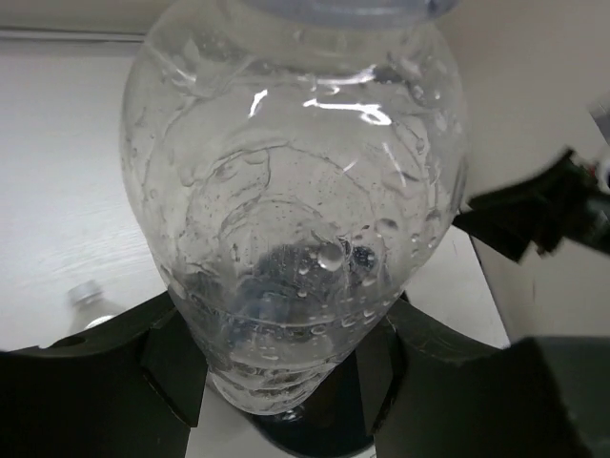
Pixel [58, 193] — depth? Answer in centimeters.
about 47.5 cm
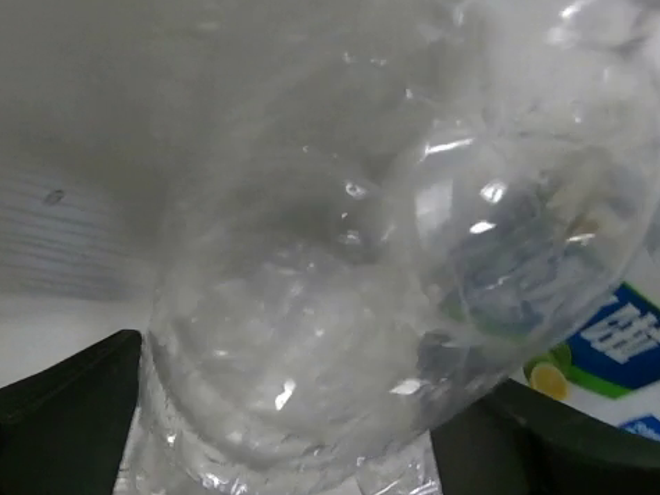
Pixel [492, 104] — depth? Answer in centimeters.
about 11.1 cm
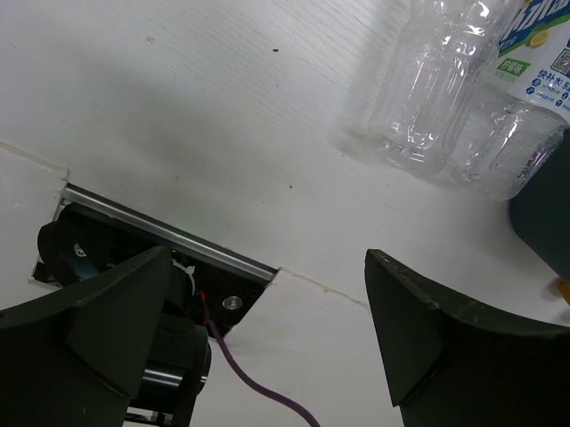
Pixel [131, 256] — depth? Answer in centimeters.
about 31.9 cm
